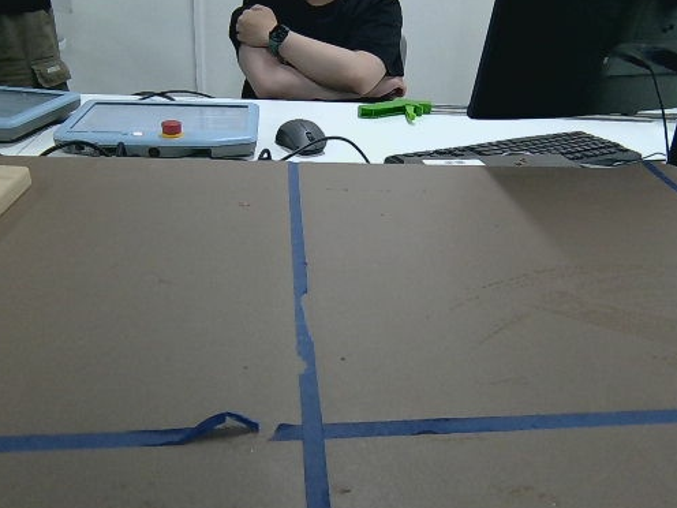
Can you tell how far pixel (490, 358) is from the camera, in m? It's 0.368 meters away.
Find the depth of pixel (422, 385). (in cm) Around 34.3 centimeters.
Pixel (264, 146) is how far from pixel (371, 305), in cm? Straight line: 65.6 centimeters.
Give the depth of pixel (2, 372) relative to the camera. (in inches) Around 13.3 inches.
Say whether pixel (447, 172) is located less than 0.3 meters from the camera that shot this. no
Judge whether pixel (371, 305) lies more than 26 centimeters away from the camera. yes
